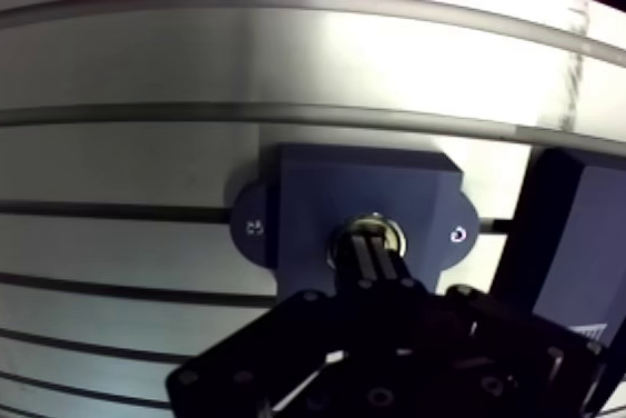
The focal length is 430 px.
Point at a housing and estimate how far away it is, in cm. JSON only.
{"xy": [366, 178], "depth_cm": 16.5}
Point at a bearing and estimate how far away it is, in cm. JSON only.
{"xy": [400, 238], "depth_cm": 17.6}
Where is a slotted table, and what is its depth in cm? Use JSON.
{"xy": [100, 156], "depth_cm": 18.6}
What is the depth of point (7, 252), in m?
0.211
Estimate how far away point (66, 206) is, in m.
0.204
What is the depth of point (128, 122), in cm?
18.0
